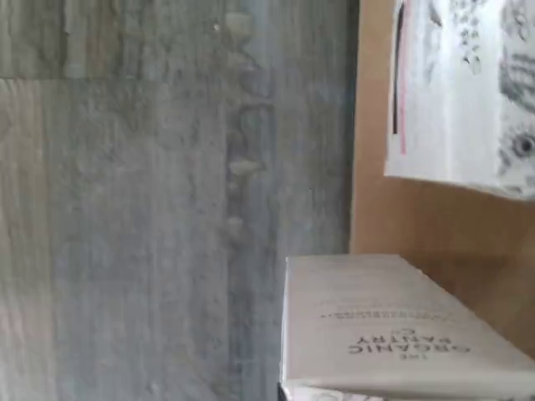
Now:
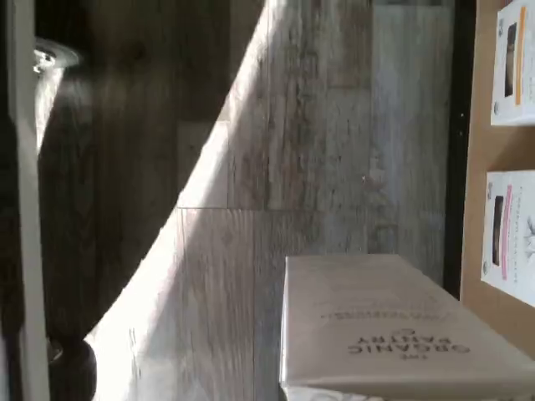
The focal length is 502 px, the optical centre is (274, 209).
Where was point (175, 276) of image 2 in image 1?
out of view
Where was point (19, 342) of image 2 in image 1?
out of view
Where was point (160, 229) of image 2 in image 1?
out of view
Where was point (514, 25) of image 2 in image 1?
out of view
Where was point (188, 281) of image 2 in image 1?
out of view
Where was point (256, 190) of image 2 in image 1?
[44, 48]
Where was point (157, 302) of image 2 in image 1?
out of view
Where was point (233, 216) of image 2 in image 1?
[11, 91]
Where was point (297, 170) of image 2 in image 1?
[108, 13]
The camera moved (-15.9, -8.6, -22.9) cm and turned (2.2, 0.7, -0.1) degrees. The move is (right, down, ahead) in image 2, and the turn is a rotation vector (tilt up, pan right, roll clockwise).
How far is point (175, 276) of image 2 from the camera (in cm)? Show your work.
Same point in image 1: out of view, so can't triangulate
Depth by eye ≈ 63.2 cm
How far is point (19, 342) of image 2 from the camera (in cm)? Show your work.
Same point in image 1: out of view, so can't triangulate
Depth by eye ≈ 36.4 cm
